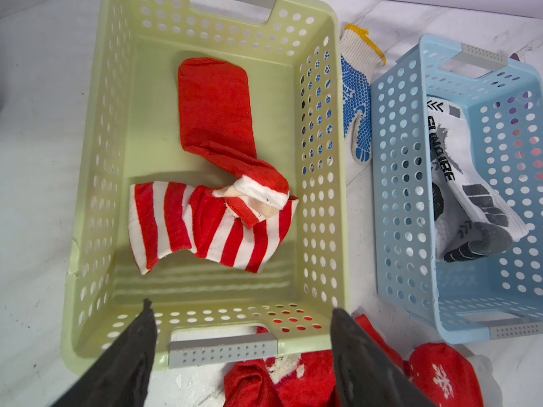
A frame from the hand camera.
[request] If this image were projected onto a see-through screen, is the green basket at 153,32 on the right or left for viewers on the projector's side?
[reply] left
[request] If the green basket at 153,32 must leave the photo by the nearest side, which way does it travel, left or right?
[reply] left
